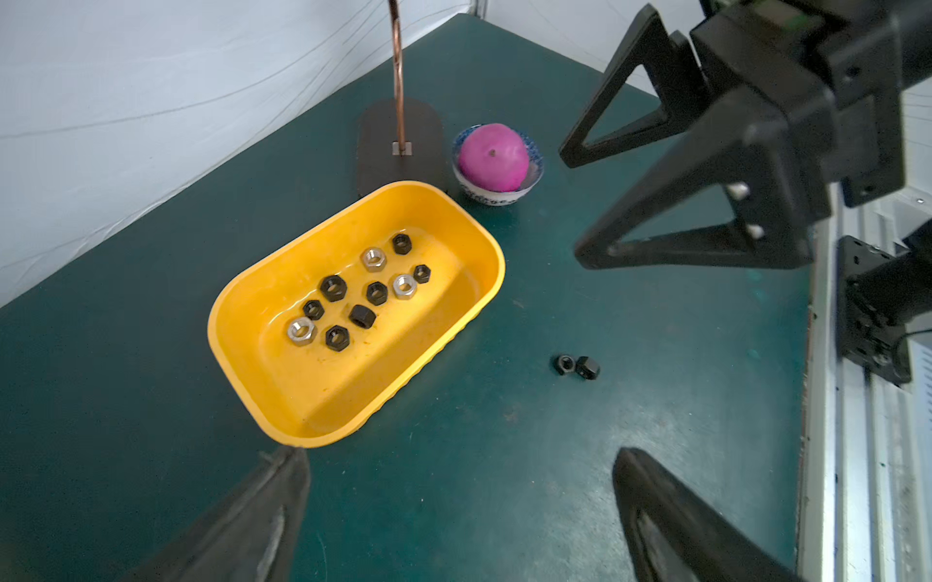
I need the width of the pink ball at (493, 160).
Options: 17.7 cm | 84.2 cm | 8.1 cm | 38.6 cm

8.1 cm

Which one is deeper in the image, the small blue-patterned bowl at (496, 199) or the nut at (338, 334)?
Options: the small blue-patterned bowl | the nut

the small blue-patterned bowl

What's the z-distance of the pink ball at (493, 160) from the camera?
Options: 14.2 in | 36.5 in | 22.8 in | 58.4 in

14.2 in

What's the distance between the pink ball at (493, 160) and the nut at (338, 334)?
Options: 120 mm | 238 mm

238 mm

